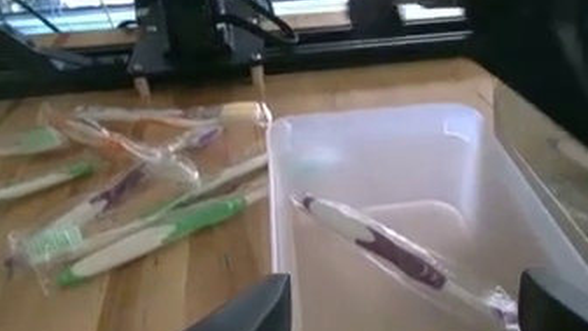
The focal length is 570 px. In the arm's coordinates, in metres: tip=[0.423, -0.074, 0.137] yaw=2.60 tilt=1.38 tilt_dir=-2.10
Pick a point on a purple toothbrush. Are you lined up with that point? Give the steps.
Purple toothbrush: at (392, 258)
Where the gripper would land if lowered vertically: below the picture
Offset right in the picture: about 0.000 m
Offset up in the picture: about 0.153 m
Picture right, in the arm's axes = (cos(yaw), sin(yaw)) = (cos(2.60), sin(2.60)) = (-0.857, 0.516)
Picture up, in the arm's axes = (-sin(yaw), cos(yaw)) = (-0.516, -0.857)
Move = offset right * picture right + offset up * picture up = 0.000 * (-0.857, 0.516) + 0.153 * (-0.516, -0.857) = (-0.079, -0.131) m
Target = tip + move = (0.423, -0.074) + (-0.079, -0.131) = (0.344, -0.205) m
Length of the move = sqrt((-0.079)^2 + (-0.131)^2) = 0.153 m
Lined up (within 0.02 m)? 0.153 >= 0.02, so no
